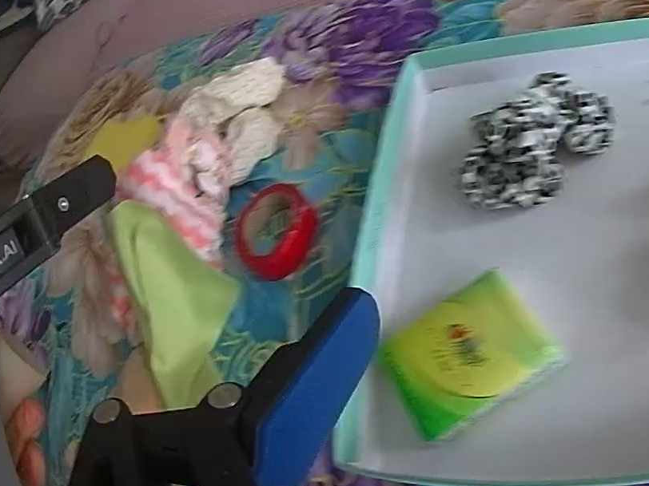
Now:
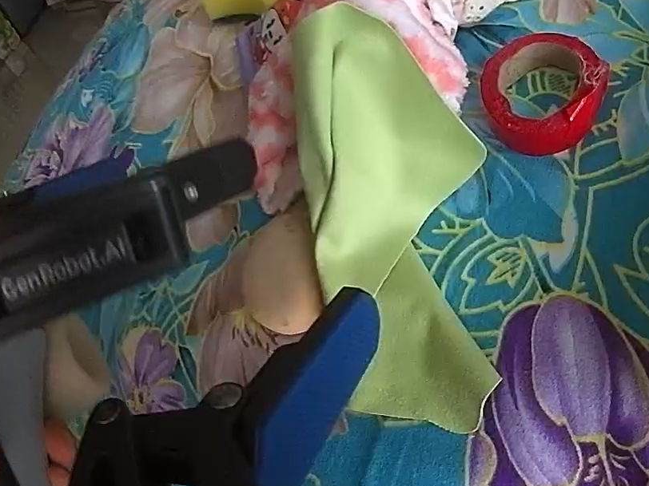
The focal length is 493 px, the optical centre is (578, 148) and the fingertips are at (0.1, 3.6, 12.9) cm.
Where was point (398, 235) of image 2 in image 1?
[200, 350]
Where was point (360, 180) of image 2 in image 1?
[167, 315]
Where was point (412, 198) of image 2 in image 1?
[204, 323]
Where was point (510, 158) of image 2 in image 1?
[261, 284]
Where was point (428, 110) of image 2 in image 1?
[193, 262]
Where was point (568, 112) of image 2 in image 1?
[280, 247]
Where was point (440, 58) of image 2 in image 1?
[194, 224]
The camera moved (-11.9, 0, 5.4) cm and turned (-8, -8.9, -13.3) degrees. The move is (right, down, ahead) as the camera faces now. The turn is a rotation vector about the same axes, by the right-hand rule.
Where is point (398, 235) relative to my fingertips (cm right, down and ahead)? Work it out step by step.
In image 1: (200, 350)
Lens distortion: too large to triangulate
Depth by eye ≈ 17.8 cm
Right of the camera ≈ -6.9 cm
Down from the camera ≈ 3.4 cm
Offset = (right, down, depth) − fingertips = (-6.9, 3.4, 17.8) − (0.1, 3.6, 12.9) = (-7.0, -0.2, 4.9) cm
Between the fingers? no
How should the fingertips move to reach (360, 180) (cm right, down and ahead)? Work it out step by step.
In image 1: (167, 315)
Lens distortion: too large to triangulate
Depth by eye ≈ 16.5 cm
Right of the camera ≈ -7.9 cm
Down from the camera ≈ 1.2 cm
Offset = (right, down, depth) − fingertips = (-7.9, 1.2, 16.5) − (0.1, 3.6, 12.9) = (-8.0, -2.4, 3.6) cm
Between the fingers? no
